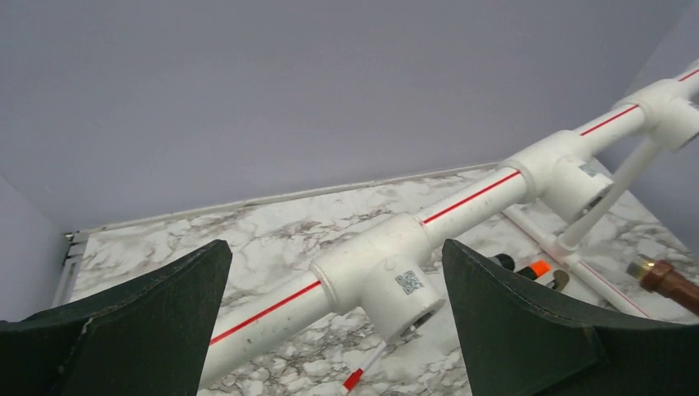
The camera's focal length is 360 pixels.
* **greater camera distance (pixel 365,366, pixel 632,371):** Pixel 365,366
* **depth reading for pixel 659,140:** 0.30 m
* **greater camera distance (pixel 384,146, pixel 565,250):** Pixel 384,146
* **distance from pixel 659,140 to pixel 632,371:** 0.34 m
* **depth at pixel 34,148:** 0.54 m
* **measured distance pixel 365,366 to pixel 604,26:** 0.70 m
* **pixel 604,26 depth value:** 0.62 m
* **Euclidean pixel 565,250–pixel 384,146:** 0.37 m
